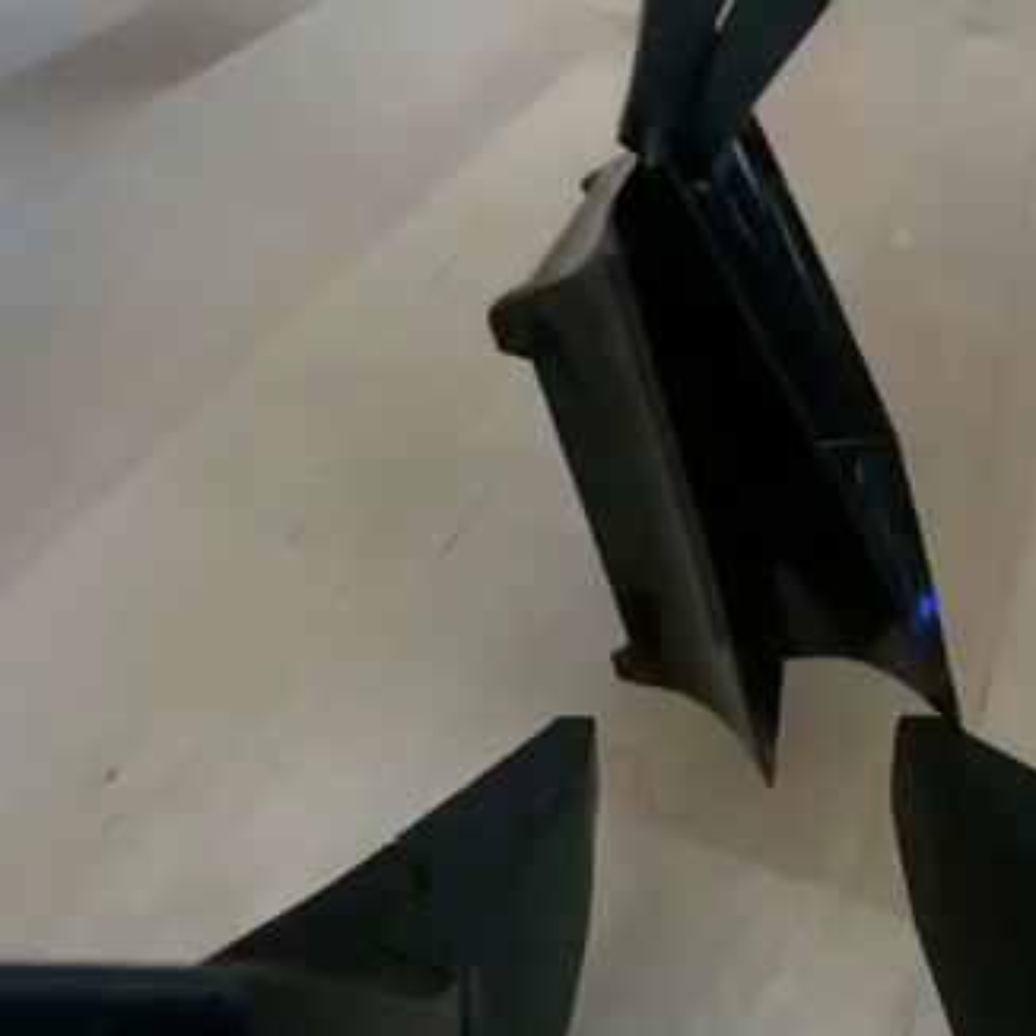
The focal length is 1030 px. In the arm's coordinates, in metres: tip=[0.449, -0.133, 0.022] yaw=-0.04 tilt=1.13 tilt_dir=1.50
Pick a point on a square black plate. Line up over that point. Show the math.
Square black plate: at (735, 478)
Where the gripper would land: (689, 870)
Error right in the picture ≈ 0.000 m
Error up in the picture ≈ 0.017 m
Picture right, in the arm's axes = (cos(yaw), sin(yaw)) = (cos(-0.04), sin(-0.04)) = (0.999, -0.040)
Picture up, in the arm's axes = (-sin(yaw), cos(yaw)) = (0.040, 0.999)
Move = error right × picture right + error up × picture up = 0.000 × (0.999, -0.040) + 0.017 × (0.040, 0.999) = (0.001, 0.017) m
Goal = tip + move = (0.449, -0.133) + (0.001, 0.017) = (0.450, -0.116) m
Distance to move = √(0.001² + 0.017²) = 0.017 m
Lined up before moving (within 0.02 m)? 0.017 < 0.02, so yes
